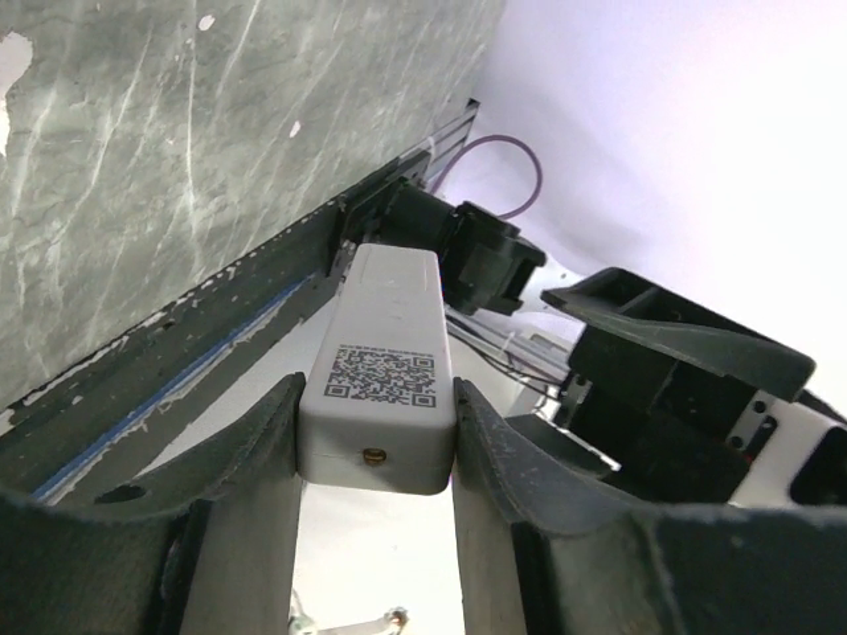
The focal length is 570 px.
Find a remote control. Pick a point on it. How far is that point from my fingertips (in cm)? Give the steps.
Where the fingertips would meet: at (382, 388), depth: about 14.9 cm
Remote control: at (381, 359), depth: about 14.5 cm
Forward = object depth - fingertip depth = 14.5 - 14.9 = -0.4 cm
Right of the fingertips: about 0.0 cm
Down from the fingertips: about -0.8 cm
Total distance = sqrt(forward^2 + right^2 + down^2) = sqrt((-0.4)^2 + 0.0^2 + (-0.8)^2) = 0.9 cm
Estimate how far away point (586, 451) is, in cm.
29.0
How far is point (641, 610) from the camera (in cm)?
3.3
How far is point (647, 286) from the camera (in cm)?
28.6
